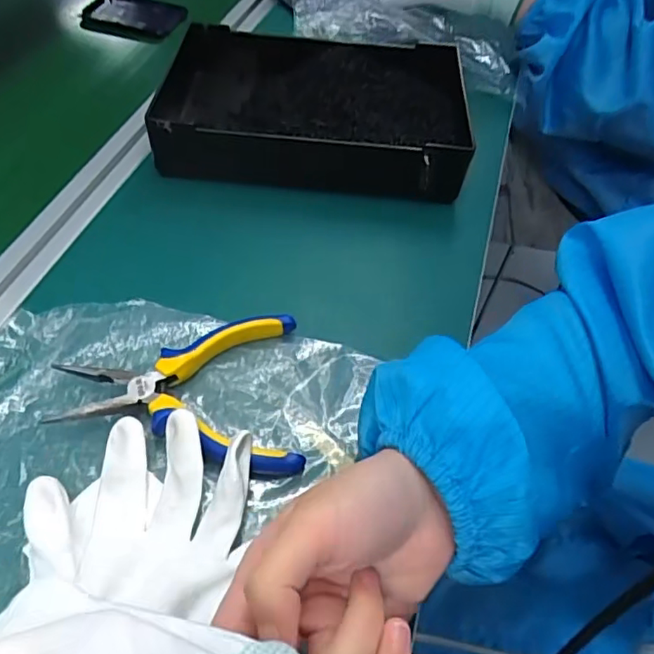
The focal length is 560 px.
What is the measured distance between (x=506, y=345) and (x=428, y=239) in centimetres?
18.2

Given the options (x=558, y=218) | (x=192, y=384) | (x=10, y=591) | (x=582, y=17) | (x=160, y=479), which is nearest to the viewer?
(x=10, y=591)

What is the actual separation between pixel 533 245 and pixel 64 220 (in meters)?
0.65

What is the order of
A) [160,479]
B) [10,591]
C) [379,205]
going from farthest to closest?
[379,205] → [160,479] → [10,591]

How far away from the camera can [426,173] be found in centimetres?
43.9

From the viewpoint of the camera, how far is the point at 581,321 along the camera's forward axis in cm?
30.9

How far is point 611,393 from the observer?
307 mm

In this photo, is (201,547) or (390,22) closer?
(201,547)

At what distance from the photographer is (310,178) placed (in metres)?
0.47

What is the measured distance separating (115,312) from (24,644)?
0.26 m

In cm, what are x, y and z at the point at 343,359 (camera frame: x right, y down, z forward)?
(1.0, 2.0, 36.8)

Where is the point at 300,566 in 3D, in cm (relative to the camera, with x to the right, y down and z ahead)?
(-1.0, 8.6, 20.8)

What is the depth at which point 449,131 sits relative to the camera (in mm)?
489

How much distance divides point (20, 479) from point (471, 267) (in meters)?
0.36

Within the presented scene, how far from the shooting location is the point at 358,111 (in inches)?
19.14

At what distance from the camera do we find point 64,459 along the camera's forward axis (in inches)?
12.47

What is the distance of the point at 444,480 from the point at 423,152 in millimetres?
274

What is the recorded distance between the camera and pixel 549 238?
2.692 feet

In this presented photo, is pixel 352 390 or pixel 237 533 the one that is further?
pixel 352 390

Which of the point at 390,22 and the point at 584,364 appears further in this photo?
the point at 390,22

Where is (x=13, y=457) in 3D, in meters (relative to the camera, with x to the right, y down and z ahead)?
(-0.177, 0.074, 0.315)

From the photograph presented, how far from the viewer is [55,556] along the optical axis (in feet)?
0.88

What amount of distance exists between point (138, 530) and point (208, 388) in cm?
9.2
